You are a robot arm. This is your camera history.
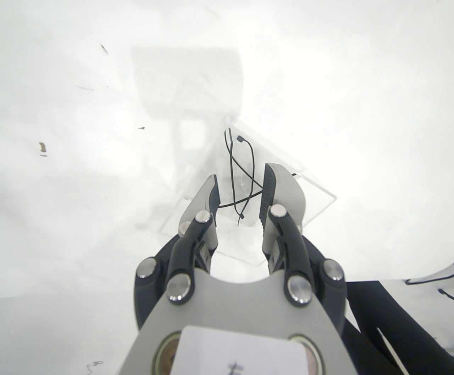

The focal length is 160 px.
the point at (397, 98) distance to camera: 12.3 centimeters
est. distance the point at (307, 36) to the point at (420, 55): 8.3 centimeters
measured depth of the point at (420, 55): 11.0 centimeters
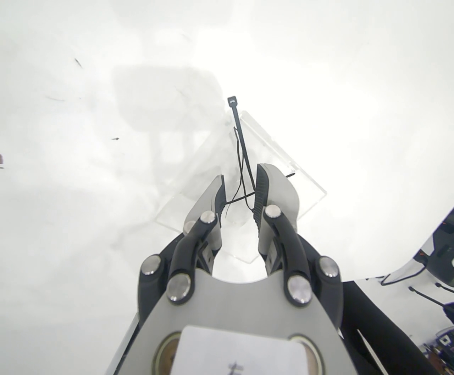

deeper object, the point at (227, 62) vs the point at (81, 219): the point at (81, 219)
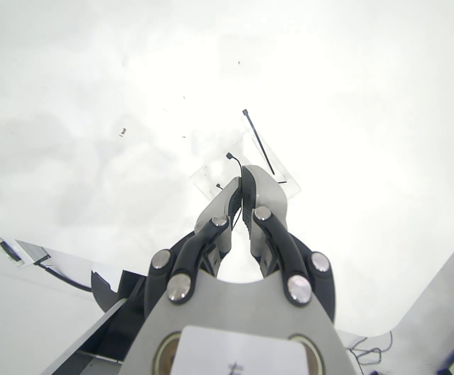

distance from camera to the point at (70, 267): 105.4 centimeters
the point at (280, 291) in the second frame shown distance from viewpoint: 5.7 centimeters
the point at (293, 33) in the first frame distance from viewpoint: 9.9 centimeters
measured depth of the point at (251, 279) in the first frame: 24.0 centimeters
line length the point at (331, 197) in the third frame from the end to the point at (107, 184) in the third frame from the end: 22.0 centimeters
